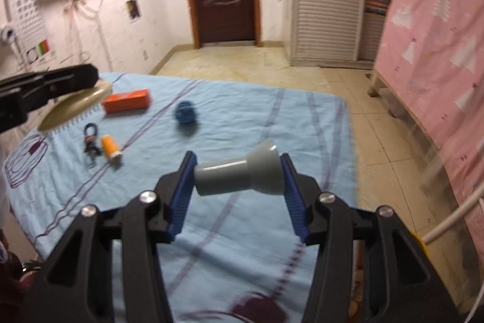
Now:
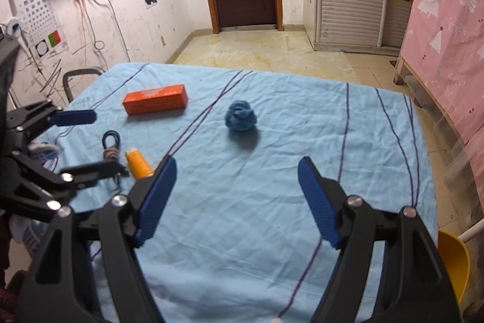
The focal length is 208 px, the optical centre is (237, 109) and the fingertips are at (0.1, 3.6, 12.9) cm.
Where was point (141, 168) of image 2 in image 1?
[111, 148]
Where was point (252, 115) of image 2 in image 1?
[192, 110]
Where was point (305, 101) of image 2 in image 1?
[240, 102]
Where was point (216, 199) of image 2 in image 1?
[160, 169]
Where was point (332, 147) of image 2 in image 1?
[255, 135]
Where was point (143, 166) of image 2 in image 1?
[112, 147]
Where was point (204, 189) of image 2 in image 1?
[153, 163]
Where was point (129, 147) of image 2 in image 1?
[104, 135]
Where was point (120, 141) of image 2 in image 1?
[98, 132]
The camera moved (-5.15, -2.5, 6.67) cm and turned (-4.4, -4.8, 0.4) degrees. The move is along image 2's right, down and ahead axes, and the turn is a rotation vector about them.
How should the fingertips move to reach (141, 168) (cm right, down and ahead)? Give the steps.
Same point in image 1: (111, 148)
Lens distortion: large, but it has little effect on this depth
Corrected for the turn = (111, 148) rotated by (4.4, 4.8, -0.4) degrees = (135, 131)
Shift in y = 131 - 168 = -37 px
Pixels from centre = 131 - 109 = 22 px
Depth = (focal length * move down - pixels from centre * move ahead) / shift = (208 * (-2.5) - 22 * 6.67) / (-37) = (-520 - 146.74) / (-37) = -666.74 / (-37) = 18.0 cm
Right of the camera: about -9.2 cm
Down from the camera: about 5.7 cm
From the fingertips = (right, down, depth) - fingertips = (-9.2, 5.7, 18.0) - (0.1, 3.6, 12.9) = (-9.3, 2.1, 5.1) cm
If I closed now, would that point be between the fingertips? no
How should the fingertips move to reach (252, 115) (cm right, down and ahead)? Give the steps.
Same point in image 1: (192, 110)
Lens distortion: small
Corrected for the turn = (192, 110) rotated by (4.4, 4.8, -0.4) degrees = (210, 94)
Shift in x = 210 - 252 = -42 px
Pixels from centre = 210 - 237 = -27 px
Depth = (focal length * move right - pixels from centre * move ahead) / shift = (208 * (-5.15) - (-27) * 6.67) / (-42) = (-1071.2 - (-180.09)) / (-42) = -891.11 / (-42) = 21.2 cm
Right of the camera = (x - centre x) * depth / focal length = (252 - 237) * 21.2 / 208 = 1.5 cm
Down from the camera = (y - centre y) * depth / focal length = (115 - 109) * 21.2 / 208 = 0.6 cm
From the fingertips = (right, down, depth) - fingertips = (1.5, 0.6, 21.2) - (0.1, 3.6, 12.9) = (1.4, -3.0, 8.3) cm
If I closed now, would that point be between the fingertips? no
